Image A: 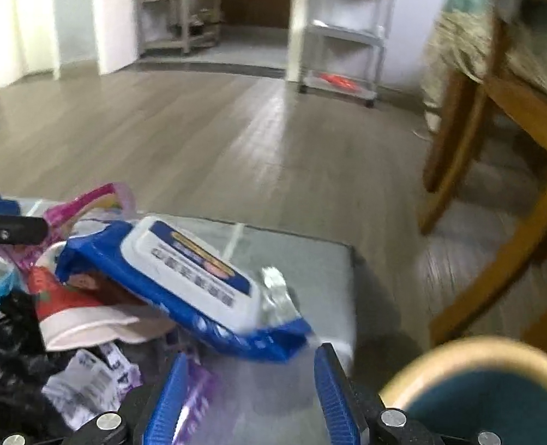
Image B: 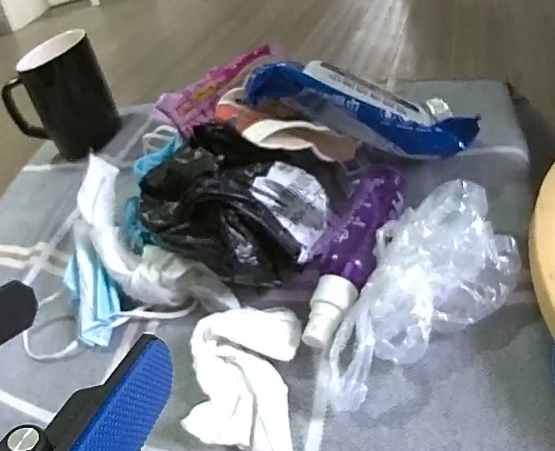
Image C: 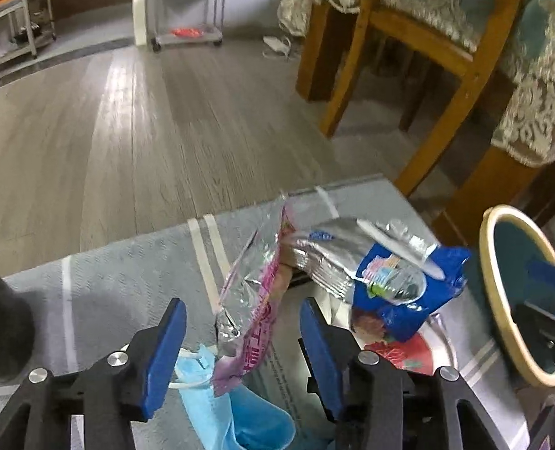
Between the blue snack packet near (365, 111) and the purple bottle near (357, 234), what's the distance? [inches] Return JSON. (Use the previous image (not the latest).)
{"estimate_in": 3.1}
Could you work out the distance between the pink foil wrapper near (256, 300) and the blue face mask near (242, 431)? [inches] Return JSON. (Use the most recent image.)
{"estimate_in": 2.8}
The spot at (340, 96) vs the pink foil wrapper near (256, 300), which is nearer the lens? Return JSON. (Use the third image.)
{"estimate": "pink foil wrapper near (256, 300)"}
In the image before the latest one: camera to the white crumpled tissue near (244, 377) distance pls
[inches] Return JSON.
{"estimate_in": 9.3}
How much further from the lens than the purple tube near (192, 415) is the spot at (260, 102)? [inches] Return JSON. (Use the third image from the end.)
{"estimate_in": 44.7}
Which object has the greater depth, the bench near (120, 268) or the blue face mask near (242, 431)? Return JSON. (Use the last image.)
{"estimate": "bench"}
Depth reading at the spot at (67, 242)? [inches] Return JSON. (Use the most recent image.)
{"estimate_in": 17.1}
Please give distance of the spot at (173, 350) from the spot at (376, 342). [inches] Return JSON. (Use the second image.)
{"estimate_in": 5.0}
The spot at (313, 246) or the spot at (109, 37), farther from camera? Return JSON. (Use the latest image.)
{"estimate": "spot at (109, 37)"}
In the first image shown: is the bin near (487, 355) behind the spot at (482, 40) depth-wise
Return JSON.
{"estimate": false}
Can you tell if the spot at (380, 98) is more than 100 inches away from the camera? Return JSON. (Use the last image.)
{"estimate": false}
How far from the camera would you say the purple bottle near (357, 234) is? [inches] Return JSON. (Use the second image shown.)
{"estimate_in": 10.4}
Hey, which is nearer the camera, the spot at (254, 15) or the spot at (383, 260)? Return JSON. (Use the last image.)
{"estimate": "spot at (383, 260)"}
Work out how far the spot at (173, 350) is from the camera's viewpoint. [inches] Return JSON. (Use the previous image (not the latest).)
{"estimate_in": 10.9}
